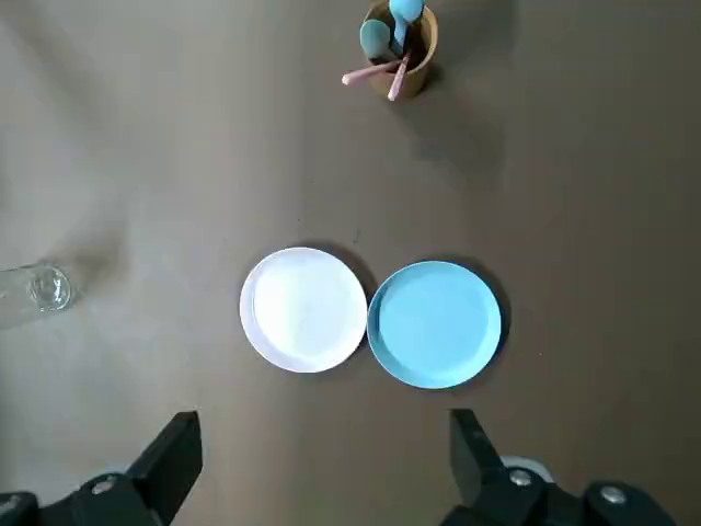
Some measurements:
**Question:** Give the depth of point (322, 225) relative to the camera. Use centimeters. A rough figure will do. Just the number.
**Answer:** 60

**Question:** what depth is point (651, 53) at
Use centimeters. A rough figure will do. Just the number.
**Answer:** 52

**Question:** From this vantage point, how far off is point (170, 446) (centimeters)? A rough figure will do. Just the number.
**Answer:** 12

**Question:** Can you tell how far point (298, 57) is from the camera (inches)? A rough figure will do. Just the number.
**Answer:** 22

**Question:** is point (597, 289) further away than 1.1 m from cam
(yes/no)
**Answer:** No

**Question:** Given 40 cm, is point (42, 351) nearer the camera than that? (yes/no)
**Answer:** No

